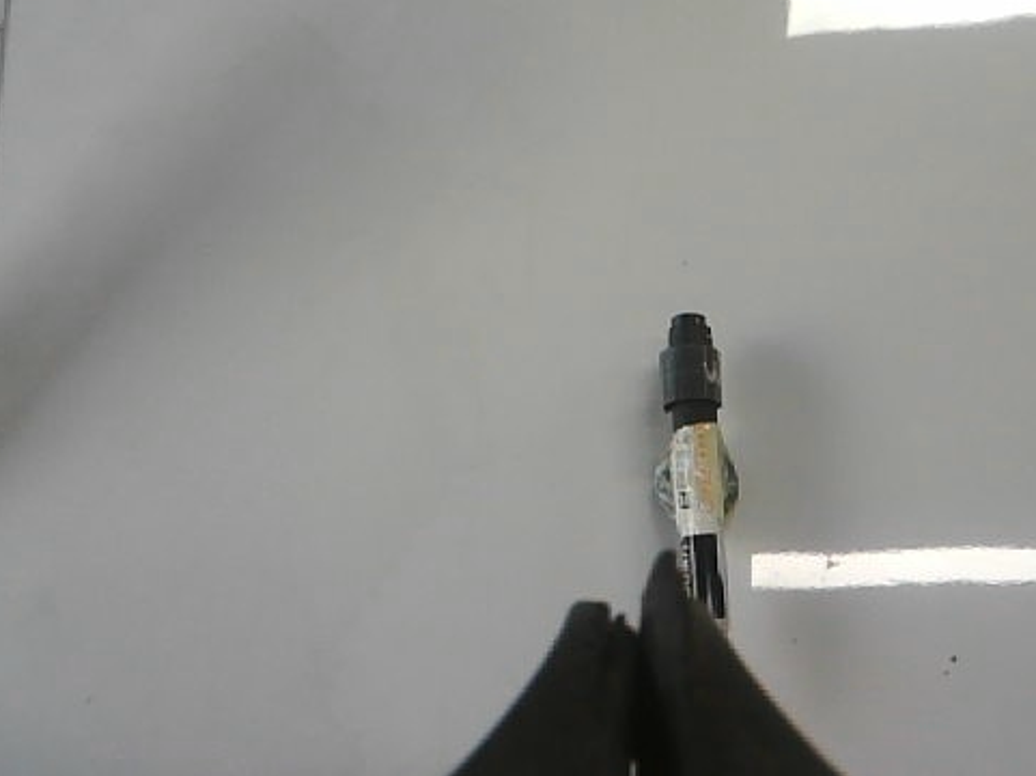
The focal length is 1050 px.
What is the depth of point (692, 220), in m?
0.406
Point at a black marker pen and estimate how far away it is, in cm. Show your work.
Location: (701, 477)
Edges: (662, 472), (733, 472)
Apparent span = 733 - 662 = 71 px
Real span ~ 2.5 cm
Distance = focal length * real span / apparent span = 1050 * 2.5 / 71 = 37.0 cm
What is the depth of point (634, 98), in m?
0.418
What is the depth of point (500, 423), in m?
0.392
